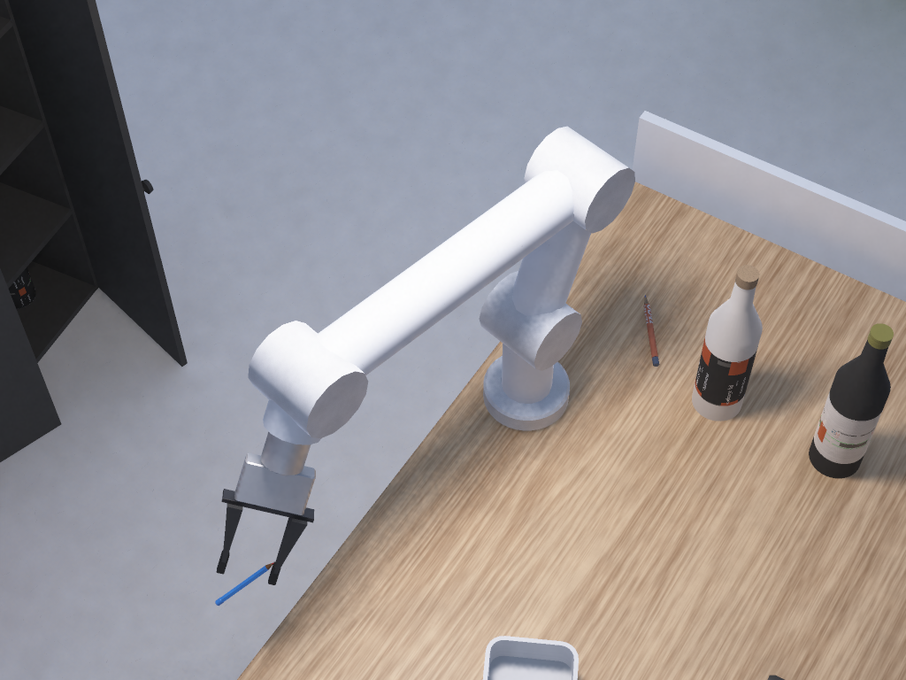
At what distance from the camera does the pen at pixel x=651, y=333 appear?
2.26m
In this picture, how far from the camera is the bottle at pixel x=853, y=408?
1.98m
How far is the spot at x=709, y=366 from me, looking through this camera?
2.09m
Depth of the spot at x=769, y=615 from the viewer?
1.98m
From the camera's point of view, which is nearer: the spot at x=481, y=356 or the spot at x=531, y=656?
the spot at x=531, y=656
